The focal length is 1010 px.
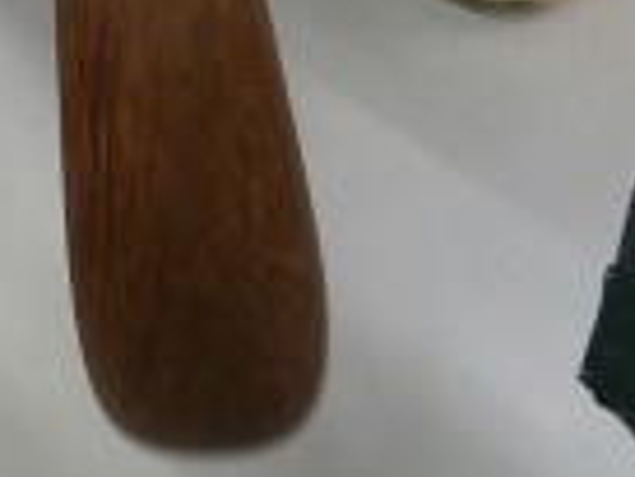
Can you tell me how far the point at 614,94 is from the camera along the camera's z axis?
10.37 inches

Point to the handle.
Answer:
[178,150]

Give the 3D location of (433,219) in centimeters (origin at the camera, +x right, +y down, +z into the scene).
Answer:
(2.3, -0.4, 23.1)

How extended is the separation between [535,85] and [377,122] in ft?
0.14

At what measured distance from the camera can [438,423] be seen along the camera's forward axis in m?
0.20

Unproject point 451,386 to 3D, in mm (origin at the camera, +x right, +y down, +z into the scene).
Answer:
(24, 28, 209)

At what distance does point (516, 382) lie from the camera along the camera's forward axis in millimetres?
212

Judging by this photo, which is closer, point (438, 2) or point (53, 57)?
point (53, 57)

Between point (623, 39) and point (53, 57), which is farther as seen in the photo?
point (623, 39)

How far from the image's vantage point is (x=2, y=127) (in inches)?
8.73

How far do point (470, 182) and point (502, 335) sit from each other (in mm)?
38

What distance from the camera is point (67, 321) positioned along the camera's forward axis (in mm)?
198

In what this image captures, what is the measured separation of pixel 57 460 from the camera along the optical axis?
0.597 ft

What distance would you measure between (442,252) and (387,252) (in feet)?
0.04

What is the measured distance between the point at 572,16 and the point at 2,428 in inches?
7.07

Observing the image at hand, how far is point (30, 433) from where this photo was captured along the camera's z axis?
0.18m

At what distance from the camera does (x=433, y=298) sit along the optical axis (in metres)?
0.22
